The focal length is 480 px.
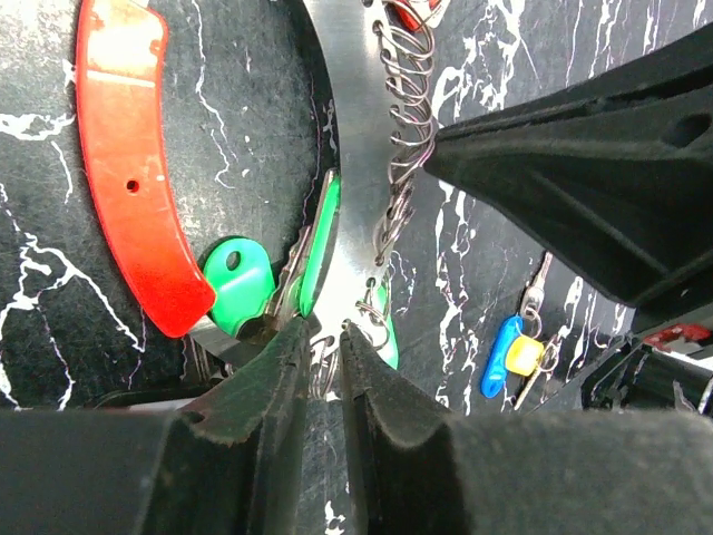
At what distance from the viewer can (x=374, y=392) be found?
87 millimetres

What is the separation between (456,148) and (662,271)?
6.7cm

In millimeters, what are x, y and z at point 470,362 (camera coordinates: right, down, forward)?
(59, 50, 255)

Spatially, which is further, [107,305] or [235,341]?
[235,341]

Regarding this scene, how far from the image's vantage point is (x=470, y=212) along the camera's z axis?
0.218m

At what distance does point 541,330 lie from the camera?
308 mm

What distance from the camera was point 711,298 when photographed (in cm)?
12.0

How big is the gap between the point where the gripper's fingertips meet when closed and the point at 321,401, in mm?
45

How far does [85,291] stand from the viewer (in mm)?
112

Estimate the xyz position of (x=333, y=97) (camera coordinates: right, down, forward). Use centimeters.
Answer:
(-0.7, -5.0, 14.3)

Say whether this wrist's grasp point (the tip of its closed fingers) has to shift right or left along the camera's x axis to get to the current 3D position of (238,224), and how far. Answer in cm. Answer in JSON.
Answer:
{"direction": "left", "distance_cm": 2.3}

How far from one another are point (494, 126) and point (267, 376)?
0.103m

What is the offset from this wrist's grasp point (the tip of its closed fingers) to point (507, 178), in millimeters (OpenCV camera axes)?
(57, -46, 1)

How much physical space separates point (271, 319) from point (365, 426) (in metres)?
0.079

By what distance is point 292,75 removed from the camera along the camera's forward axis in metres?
0.137

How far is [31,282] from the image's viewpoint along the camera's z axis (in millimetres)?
103

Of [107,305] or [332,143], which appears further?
[332,143]

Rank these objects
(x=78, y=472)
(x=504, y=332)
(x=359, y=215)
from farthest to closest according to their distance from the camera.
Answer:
(x=504, y=332), (x=359, y=215), (x=78, y=472)

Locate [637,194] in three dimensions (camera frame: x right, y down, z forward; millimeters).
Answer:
(74, -19, 130)

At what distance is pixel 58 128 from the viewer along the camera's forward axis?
0.326 ft

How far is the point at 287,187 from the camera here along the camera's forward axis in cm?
14.5

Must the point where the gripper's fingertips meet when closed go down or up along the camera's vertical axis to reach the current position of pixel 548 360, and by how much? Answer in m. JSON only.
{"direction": "down", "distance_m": 0.043}

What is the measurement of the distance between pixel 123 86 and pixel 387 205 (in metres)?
0.089

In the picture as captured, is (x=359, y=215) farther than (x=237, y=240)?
Yes

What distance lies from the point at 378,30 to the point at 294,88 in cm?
3.2

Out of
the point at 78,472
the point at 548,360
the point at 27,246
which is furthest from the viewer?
the point at 548,360

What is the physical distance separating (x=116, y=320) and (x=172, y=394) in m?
0.026
